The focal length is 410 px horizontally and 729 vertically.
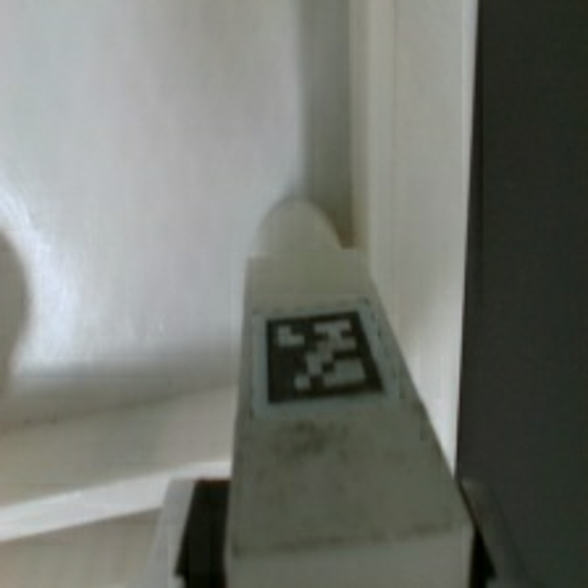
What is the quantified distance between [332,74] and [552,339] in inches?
4.01

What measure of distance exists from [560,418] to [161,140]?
6.23 inches

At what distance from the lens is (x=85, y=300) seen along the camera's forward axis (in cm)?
13.1

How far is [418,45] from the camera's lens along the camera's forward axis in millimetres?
101

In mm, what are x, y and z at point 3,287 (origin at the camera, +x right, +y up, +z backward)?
(-90, 0, -128)

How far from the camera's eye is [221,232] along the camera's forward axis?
0.427ft

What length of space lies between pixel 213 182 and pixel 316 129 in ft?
0.107

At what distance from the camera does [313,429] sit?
66mm

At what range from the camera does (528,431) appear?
0.163m

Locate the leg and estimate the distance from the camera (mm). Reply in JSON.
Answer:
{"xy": [321, 395], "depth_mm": 71}

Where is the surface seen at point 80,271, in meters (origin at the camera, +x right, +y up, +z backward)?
(-0.067, 0.003, -0.129)

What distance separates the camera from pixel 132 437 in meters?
0.129

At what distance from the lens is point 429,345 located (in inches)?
4.68

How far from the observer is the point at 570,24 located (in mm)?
131

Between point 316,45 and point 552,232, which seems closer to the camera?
point 316,45

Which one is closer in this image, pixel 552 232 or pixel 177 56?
pixel 177 56

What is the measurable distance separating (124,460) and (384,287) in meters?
0.081

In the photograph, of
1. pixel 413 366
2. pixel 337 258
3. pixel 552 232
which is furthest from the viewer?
pixel 552 232
